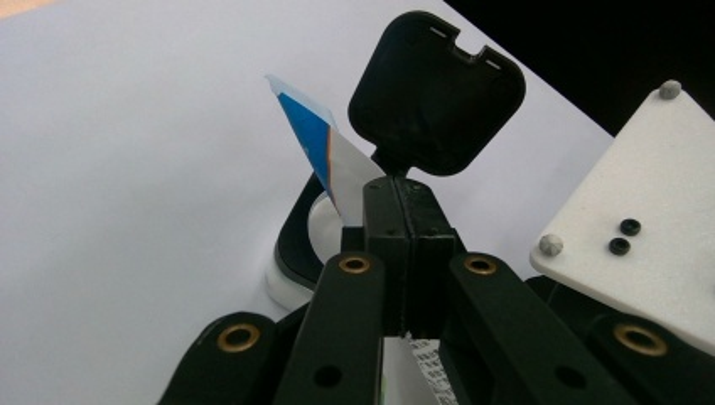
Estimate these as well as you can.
Checking: how far is pixel (378, 252) from my camera right now? (Unit: cm) Round it. 9 centimeters
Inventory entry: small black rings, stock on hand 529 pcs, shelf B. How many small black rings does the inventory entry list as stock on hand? 529 pcs
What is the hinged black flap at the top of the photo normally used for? It is normally used to close and cover the container it is attached to.
Q: distance between the small white-and-black container at pixel (290, 257) and pixel (43, 183)? (Unit: cm) Round it. 18 centimeters
the depth at the small white-and-black container at pixel (290, 257)? (Unit: cm) Round it. 17 centimeters
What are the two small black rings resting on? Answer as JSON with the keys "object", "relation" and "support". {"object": "two small black rings", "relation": "on", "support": "white plate"}
i need the depth for pixel (88, 262)
(Unit: cm) Round it. 22 centimeters
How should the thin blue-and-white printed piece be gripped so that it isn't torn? Gently, without yanking
